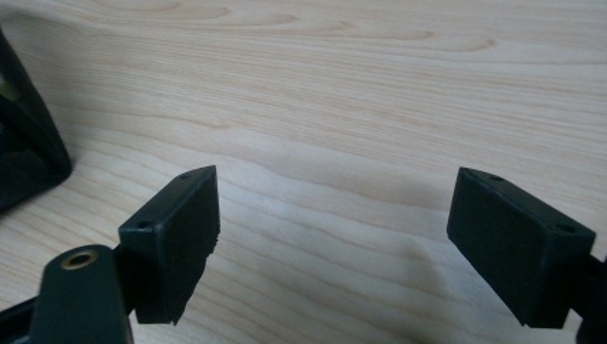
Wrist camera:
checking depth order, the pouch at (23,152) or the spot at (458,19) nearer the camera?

The pouch at (23,152)

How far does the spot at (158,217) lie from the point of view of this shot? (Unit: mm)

Approximately 68 mm

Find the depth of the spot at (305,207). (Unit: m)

Approximately 0.129 m

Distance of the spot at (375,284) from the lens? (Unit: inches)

Approximately 4.4 in

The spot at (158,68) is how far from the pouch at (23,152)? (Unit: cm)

Approximately 8.3 cm

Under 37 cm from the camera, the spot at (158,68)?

Yes

